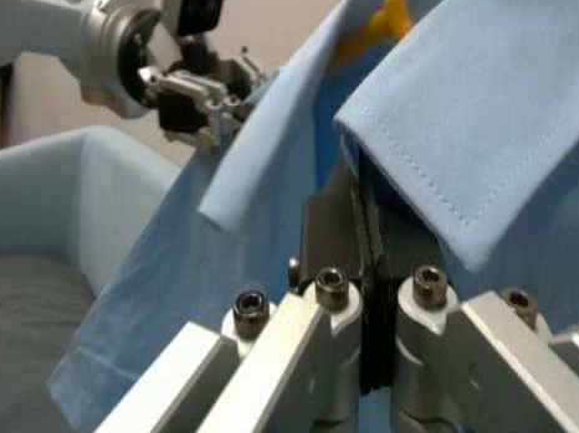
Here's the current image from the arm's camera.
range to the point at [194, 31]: 31.1 cm
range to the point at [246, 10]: 98.8 cm
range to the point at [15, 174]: 139.5 cm
